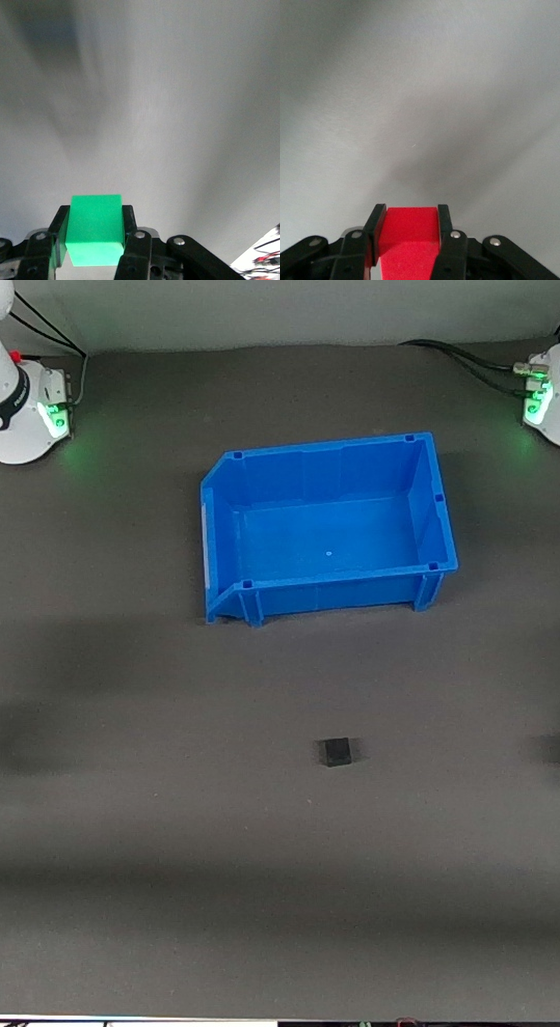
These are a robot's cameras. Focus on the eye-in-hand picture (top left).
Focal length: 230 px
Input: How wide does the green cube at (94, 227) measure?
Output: It's about 3.4 centimetres across.
